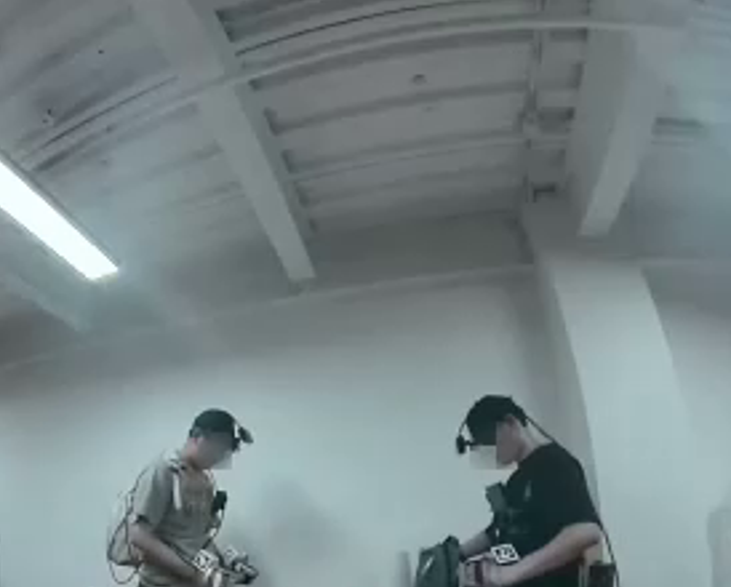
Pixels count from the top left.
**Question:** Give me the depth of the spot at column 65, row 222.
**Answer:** Looks like 1.36 meters.

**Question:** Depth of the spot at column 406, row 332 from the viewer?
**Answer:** I'd say 2.27 meters.

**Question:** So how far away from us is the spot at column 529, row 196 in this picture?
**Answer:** It's about 2.37 meters away.

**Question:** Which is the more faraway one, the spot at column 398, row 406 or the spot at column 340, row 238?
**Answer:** My answer is the spot at column 340, row 238.

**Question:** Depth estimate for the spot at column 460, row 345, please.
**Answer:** 2.21 meters or so.

